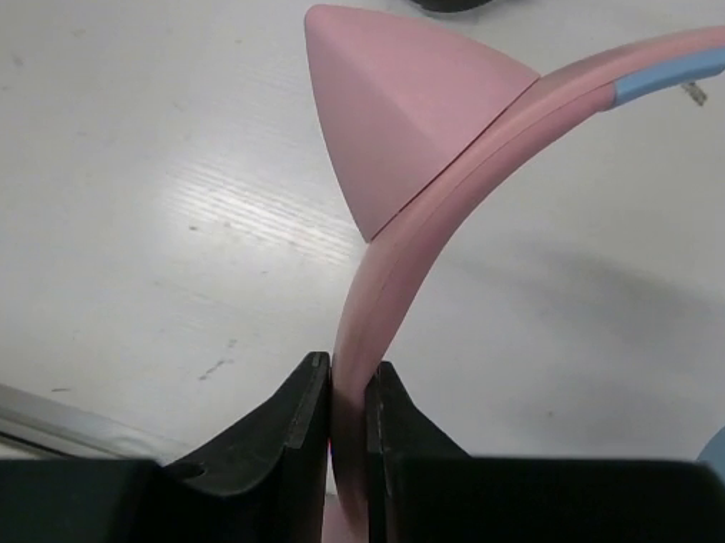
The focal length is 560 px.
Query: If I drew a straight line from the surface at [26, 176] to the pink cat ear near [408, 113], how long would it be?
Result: 16.4in
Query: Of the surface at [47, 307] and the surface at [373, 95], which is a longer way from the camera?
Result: the surface at [47, 307]
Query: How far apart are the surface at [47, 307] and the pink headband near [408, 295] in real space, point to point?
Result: 15.7in
